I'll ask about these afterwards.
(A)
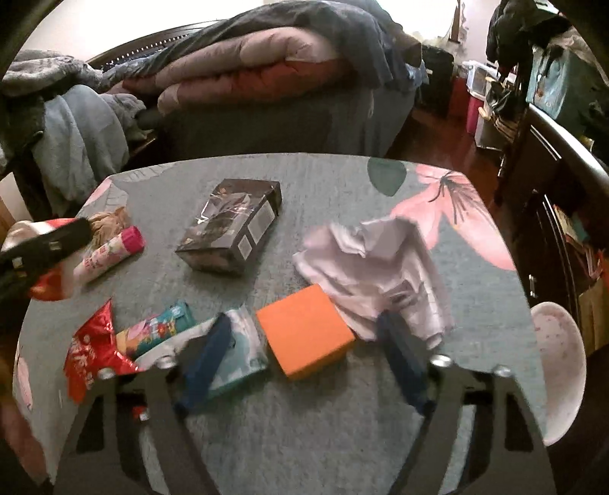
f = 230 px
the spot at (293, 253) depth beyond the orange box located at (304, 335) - 70 mm
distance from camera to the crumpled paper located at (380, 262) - 125 mm
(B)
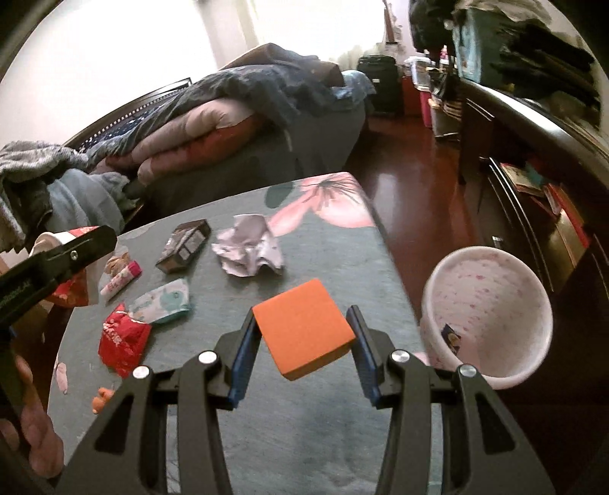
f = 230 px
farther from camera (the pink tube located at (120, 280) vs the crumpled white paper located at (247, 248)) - the pink tube
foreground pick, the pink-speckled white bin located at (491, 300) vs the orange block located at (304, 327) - the orange block
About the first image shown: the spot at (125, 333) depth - 118 mm
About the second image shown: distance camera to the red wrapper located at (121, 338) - 188 mm
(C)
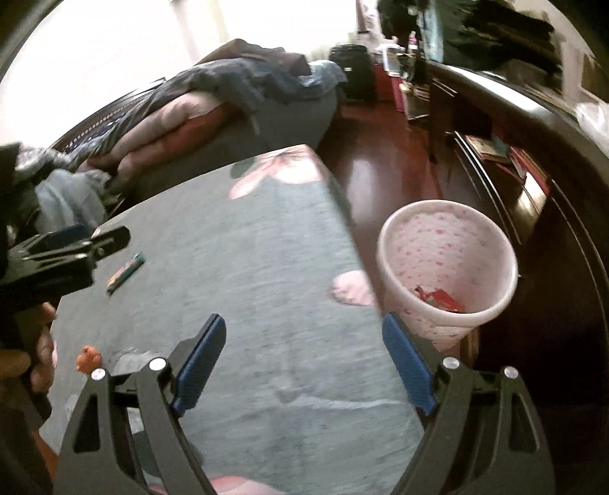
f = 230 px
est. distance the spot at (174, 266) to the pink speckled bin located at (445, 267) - 478 mm
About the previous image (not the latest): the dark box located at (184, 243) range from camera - 272 mm
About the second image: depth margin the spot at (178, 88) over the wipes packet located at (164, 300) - 1735 mm
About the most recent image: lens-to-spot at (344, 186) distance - 1203 mm
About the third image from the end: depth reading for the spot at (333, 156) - 252 mm
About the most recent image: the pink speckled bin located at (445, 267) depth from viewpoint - 422 mm
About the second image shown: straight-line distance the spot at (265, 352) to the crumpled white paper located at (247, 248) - 100 mm
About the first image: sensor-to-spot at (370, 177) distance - 225 mm
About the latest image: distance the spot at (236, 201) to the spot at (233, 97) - 372 mm
